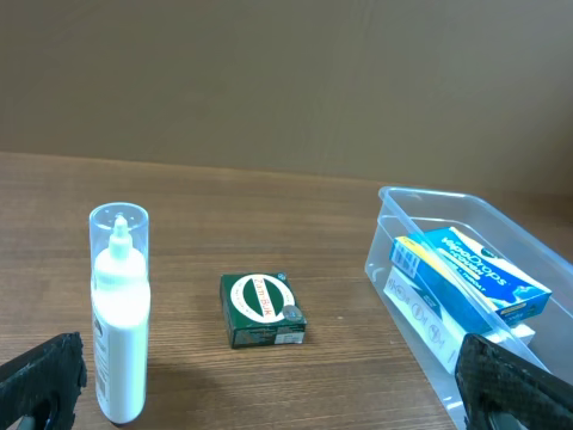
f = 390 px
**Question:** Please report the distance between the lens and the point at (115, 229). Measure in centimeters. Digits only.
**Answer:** 19.4

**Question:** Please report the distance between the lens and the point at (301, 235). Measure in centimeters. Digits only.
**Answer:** 47.8

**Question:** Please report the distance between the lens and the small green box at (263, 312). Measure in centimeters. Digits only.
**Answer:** 32.0

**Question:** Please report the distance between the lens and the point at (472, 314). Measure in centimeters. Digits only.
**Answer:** 29.2

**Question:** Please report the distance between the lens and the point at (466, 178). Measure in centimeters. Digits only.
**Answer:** 72.2

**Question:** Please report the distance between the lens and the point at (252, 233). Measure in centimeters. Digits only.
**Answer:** 46.4

